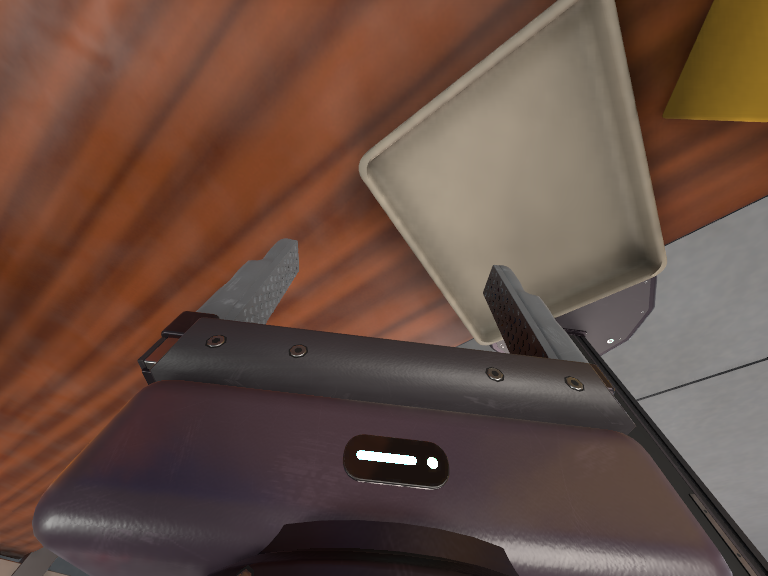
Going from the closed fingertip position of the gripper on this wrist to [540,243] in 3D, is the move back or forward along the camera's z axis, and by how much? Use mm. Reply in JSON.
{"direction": "forward", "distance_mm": 39}

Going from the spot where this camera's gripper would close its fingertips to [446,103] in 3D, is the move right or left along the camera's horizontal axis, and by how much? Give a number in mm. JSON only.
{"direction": "right", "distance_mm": 30}

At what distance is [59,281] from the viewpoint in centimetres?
24.8

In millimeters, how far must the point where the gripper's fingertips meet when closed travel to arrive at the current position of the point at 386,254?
57

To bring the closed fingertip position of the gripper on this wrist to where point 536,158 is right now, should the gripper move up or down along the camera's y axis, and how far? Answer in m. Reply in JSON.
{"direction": "up", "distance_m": 0.068}

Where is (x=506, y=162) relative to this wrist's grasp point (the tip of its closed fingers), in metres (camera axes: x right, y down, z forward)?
(0.071, -0.066, 0.012)

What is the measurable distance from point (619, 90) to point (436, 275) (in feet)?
0.452

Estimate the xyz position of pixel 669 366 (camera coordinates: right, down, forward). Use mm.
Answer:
(1382, 380, 1353)

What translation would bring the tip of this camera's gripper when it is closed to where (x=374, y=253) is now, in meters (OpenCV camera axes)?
(-0.013, -0.015, 0.055)

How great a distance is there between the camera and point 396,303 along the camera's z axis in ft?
0.800

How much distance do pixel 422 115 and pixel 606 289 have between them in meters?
0.181

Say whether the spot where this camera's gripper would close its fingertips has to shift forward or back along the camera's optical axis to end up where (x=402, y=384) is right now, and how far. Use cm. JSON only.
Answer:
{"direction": "back", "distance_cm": 9.8}

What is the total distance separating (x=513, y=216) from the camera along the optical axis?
0.633ft

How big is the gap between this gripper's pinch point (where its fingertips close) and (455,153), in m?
0.082

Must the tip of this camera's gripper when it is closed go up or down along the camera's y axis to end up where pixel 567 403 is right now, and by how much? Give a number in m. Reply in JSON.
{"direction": "down", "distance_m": 0.040}

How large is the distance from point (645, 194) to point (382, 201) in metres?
0.158

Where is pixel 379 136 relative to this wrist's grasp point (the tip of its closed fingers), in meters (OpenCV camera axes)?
(-0.008, -0.083, 0.012)

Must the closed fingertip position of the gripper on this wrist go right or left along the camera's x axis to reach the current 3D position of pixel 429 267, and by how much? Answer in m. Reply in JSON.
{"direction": "right", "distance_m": 0.027}

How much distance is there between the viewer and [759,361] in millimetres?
1304

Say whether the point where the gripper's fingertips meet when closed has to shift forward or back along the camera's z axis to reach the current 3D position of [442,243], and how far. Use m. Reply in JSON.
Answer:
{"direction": "forward", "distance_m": 0.043}
